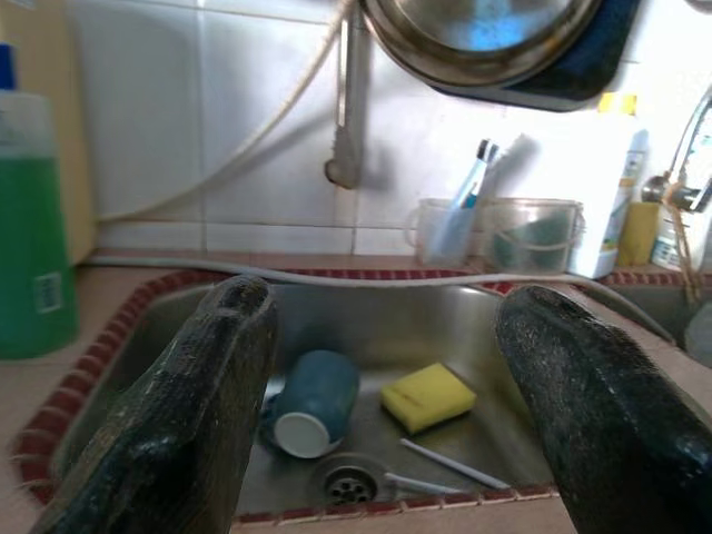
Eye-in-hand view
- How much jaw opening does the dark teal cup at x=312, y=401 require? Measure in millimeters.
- approx. 76 millimeters
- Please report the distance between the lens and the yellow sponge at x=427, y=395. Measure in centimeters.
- approx. 51.4 centimeters
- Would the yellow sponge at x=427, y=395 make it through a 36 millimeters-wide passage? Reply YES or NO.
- NO
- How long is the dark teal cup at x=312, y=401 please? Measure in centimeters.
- approx. 11.5 centimeters
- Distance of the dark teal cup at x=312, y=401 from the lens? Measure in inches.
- approx. 16.9 inches
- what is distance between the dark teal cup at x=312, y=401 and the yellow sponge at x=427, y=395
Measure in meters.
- approx. 0.152 meters
